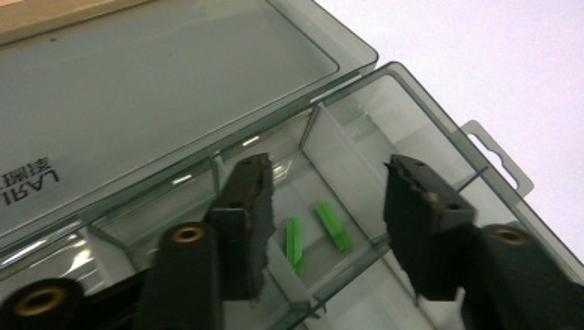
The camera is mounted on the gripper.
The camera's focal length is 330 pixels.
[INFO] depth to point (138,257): 14.0 cm
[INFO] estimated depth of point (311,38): 18.6 cm
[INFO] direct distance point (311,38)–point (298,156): 7.0 cm
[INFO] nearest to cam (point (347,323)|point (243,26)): point (347,323)
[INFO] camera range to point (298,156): 16.9 cm
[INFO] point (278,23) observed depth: 19.5 cm
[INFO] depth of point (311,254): 15.2 cm
